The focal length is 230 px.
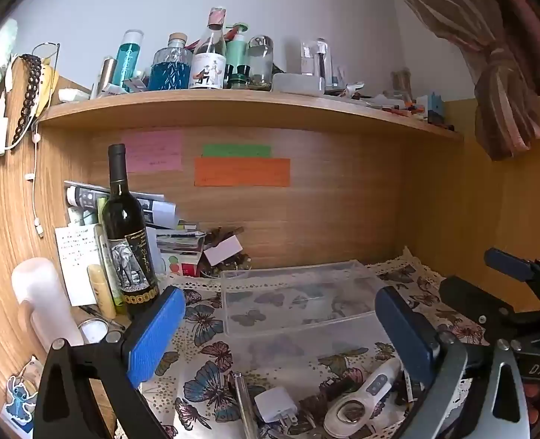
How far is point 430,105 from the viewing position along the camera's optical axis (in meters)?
0.354

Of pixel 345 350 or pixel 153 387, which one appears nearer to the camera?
pixel 153 387

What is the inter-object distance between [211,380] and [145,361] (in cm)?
21.8

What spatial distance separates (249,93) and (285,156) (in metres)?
0.248

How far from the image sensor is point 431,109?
0.356m

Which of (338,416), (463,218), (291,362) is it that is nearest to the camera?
(338,416)

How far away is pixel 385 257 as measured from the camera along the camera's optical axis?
1.977ft

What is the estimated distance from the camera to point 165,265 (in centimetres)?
36.9

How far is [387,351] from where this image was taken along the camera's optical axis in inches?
10.39

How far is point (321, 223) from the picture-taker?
54.0cm

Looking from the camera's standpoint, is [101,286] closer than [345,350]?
No

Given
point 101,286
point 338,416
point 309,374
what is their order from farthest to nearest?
point 101,286
point 309,374
point 338,416

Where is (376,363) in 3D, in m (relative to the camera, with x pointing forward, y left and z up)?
(0.245, -0.144, -0.198)

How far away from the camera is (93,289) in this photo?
0.298 m

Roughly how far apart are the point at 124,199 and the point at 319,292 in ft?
1.272

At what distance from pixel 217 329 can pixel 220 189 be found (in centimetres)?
28.2

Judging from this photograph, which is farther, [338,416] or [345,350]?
[345,350]

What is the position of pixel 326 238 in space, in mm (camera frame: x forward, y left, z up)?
(552, -138, -46)

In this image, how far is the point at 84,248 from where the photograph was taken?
0.289 meters

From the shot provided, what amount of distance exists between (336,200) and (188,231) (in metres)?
0.340

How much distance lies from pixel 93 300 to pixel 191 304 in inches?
7.74

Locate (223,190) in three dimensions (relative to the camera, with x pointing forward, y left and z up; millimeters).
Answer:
(477, 98, 61)

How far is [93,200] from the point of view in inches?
11.89
